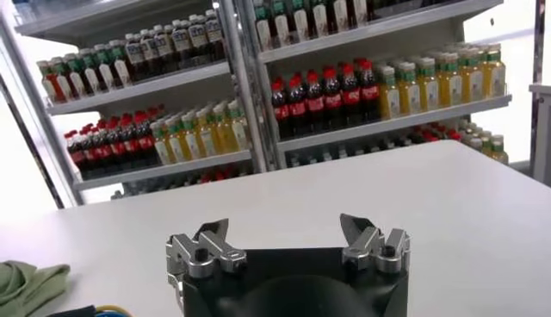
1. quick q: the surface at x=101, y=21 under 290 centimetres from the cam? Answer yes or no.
yes
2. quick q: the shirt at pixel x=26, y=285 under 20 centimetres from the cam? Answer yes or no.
no
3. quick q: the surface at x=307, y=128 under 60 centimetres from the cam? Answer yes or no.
no
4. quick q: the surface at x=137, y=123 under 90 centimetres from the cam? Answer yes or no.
no
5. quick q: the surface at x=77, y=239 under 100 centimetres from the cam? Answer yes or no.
yes
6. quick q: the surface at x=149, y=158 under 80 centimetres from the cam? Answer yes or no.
no
